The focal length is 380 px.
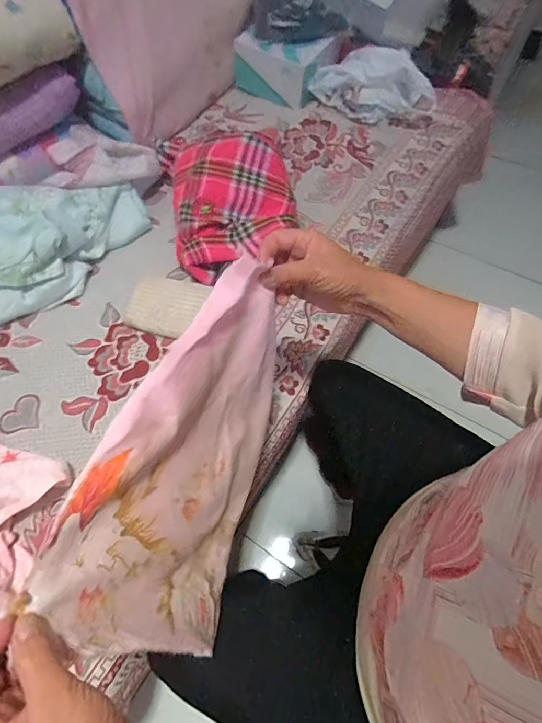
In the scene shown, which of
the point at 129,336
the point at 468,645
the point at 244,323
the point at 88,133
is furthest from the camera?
the point at 88,133

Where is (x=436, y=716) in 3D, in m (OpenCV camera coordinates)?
(0.091, 0.196, 0.213)

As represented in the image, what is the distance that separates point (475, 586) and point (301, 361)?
1.657 ft

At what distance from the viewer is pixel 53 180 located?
77.2cm

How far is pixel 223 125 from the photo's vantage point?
102.3 cm

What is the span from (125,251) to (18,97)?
14.06 inches

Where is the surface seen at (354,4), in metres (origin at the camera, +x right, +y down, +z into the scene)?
(0.221, -0.952, 1.004)

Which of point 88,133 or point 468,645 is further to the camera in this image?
point 88,133

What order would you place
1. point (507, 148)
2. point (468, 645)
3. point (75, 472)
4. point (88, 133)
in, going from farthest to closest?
point (507, 148)
point (88, 133)
point (75, 472)
point (468, 645)

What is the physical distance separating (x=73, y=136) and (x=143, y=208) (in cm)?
24.1

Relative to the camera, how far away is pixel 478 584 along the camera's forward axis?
0.233 m

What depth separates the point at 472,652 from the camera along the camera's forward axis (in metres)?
0.216

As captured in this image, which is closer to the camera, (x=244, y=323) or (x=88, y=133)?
(x=244, y=323)

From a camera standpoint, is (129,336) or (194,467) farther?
(129,336)

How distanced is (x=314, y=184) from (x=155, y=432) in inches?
30.68

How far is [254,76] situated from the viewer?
3.378 ft

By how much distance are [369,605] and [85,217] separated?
81.9 centimetres

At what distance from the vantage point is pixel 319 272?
377 millimetres

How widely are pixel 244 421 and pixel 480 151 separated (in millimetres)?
1072

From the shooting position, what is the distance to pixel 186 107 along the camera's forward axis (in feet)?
3.611

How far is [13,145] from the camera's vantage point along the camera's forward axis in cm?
79.6

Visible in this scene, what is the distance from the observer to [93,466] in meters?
0.318

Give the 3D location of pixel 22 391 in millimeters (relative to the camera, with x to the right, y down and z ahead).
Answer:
(-446, 54, 674)
